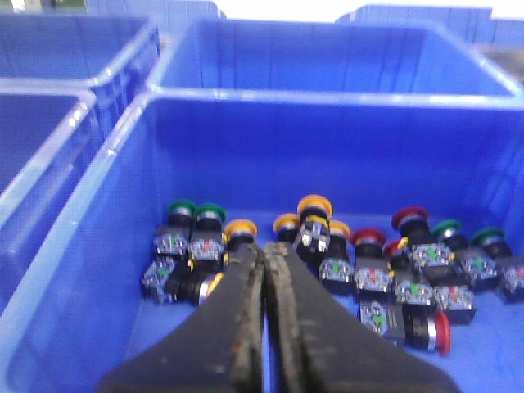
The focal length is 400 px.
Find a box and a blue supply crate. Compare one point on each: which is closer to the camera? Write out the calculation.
Box: pixel (397, 60), depth ≈ 70.3 cm
Blue supply crate: pixel (250, 153), depth ≈ 45.6 cm
Depths: 45.6 < 70.3
Answer: blue supply crate
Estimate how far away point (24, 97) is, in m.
0.415
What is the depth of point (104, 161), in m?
0.316
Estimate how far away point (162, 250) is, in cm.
41.3
